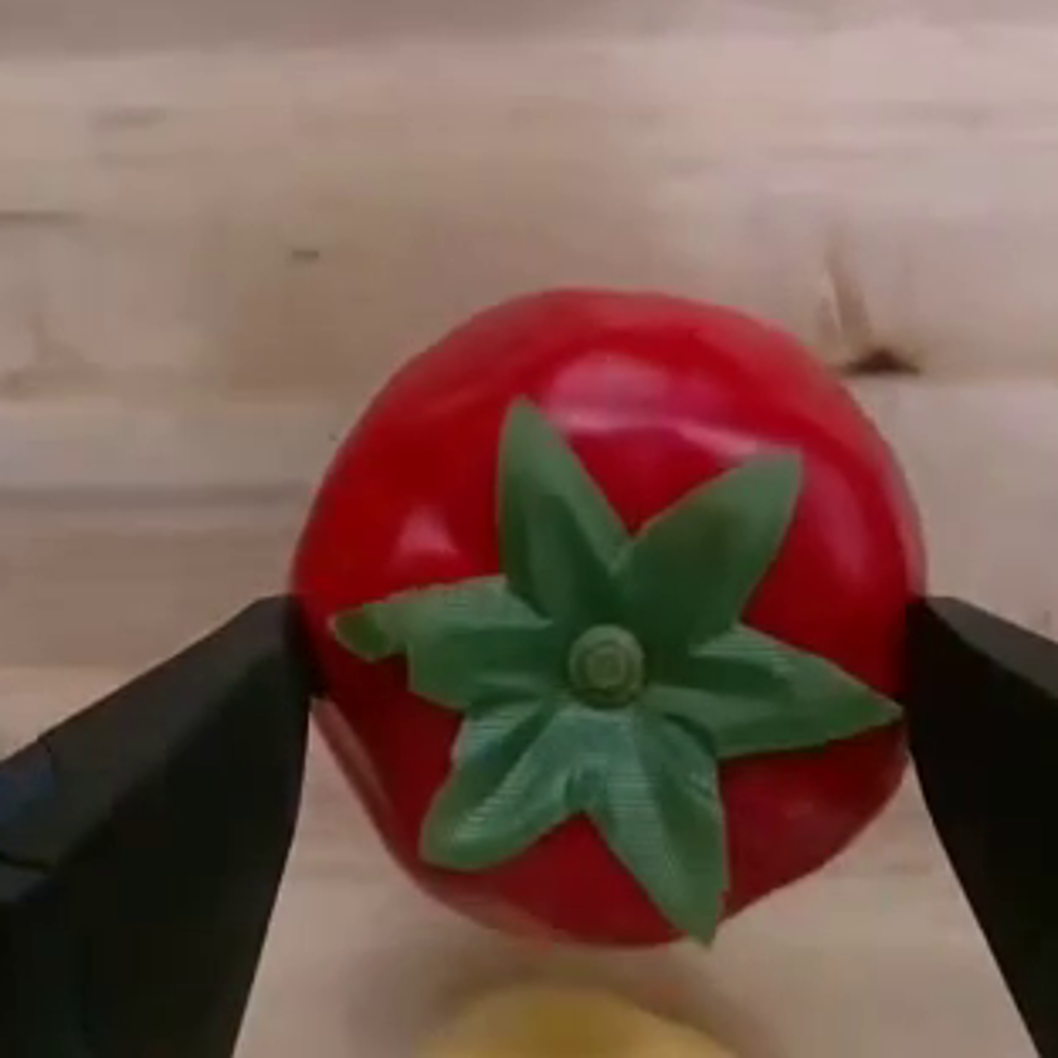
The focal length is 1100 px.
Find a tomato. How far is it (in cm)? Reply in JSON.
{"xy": [608, 554], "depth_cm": 9.5}
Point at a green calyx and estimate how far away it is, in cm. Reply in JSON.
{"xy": [615, 686], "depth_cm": 9.6}
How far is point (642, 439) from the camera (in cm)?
9.4
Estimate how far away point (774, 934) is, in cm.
17.0
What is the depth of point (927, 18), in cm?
13.8
